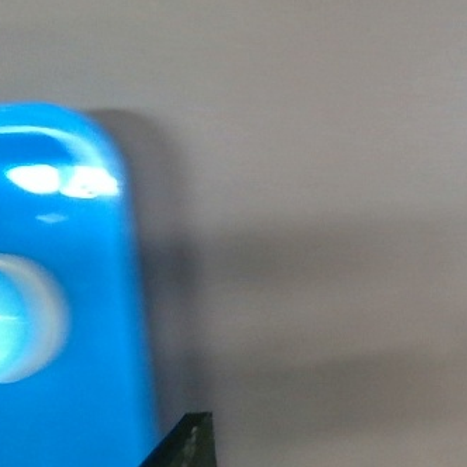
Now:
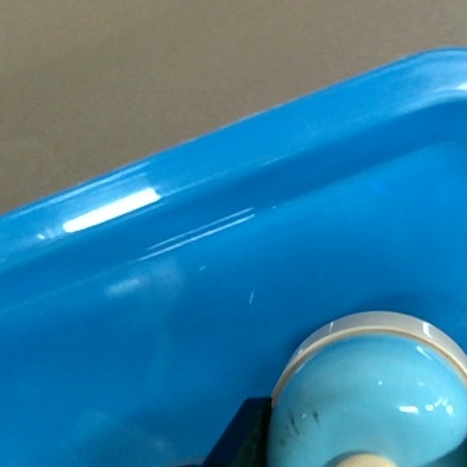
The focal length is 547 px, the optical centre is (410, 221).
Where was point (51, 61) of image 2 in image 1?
out of view
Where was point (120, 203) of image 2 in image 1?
out of view
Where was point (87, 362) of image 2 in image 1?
out of view
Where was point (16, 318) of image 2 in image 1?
out of view
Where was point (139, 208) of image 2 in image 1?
out of view
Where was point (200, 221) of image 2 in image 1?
out of view
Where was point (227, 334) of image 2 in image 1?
out of view
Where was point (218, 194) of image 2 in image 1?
out of view
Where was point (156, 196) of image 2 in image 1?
out of view
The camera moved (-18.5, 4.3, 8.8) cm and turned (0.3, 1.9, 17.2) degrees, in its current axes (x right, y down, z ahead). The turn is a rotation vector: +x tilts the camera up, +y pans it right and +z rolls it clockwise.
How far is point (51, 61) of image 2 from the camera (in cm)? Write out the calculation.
Same point in image 1: out of view, so can't triangulate
Estimated depth ≈ 17.3 cm
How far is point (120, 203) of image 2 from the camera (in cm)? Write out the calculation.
Same point in image 1: out of view, so can't triangulate
Estimated depth ≈ 14.0 cm
